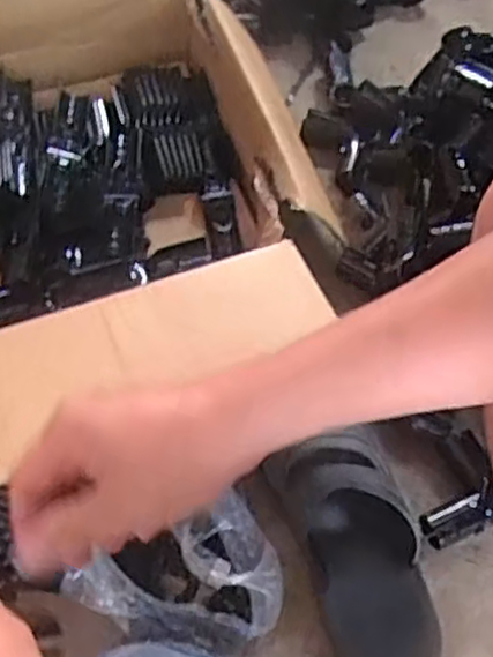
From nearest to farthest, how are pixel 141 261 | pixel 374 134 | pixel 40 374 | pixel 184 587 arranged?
pixel 40 374 < pixel 184 587 < pixel 141 261 < pixel 374 134

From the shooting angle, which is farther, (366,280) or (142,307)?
(366,280)

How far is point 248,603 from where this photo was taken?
0.653 meters

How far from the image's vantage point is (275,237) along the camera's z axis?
71.1 centimetres

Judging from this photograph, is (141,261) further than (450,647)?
Yes

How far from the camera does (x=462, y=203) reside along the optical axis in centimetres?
75.0

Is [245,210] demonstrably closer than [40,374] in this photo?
No

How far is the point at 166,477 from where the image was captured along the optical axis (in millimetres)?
369

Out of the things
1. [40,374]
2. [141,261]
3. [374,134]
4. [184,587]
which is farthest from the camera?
[374,134]

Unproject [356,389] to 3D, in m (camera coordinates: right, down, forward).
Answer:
(0.049, 0.028, 0.370)

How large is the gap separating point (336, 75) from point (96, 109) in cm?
29.2

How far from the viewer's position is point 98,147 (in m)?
0.794

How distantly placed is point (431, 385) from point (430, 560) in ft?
1.220

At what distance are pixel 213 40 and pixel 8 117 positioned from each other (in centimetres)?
21.9

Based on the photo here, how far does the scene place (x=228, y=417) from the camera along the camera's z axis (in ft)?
1.193

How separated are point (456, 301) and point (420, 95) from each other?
537 mm

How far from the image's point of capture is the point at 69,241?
75.4 cm

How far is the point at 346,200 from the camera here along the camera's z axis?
86.1 cm

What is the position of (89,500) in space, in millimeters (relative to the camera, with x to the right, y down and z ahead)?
(-76, 84, 388)

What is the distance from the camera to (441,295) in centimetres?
36.3

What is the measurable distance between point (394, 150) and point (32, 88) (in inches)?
14.59

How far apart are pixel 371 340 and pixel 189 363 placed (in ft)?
0.874

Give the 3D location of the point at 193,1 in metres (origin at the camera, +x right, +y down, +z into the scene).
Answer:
(-0.054, -0.325, 0.825)
